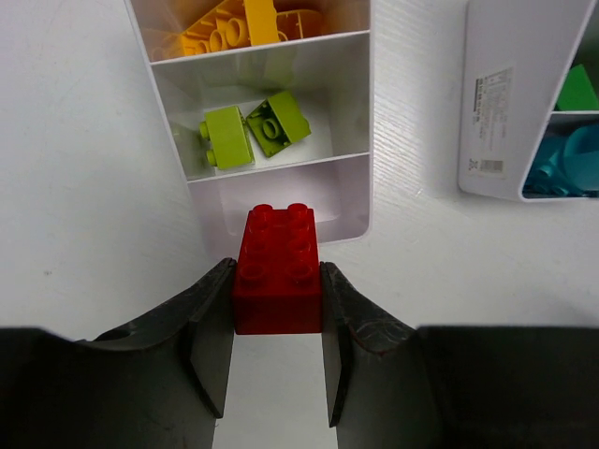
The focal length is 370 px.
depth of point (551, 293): 30.2 centimetres
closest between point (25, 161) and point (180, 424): point (180, 424)
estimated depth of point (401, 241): 28.6 centimetres
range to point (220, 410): 10.6 centimetres
